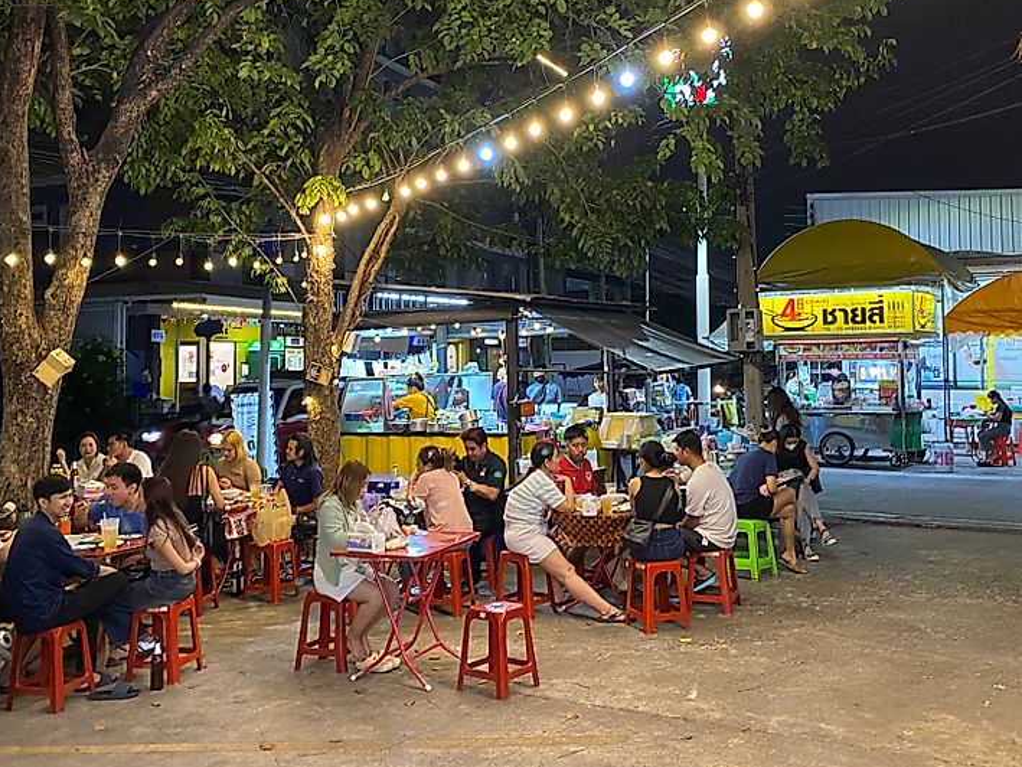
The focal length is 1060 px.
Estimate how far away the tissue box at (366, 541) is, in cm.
668.0
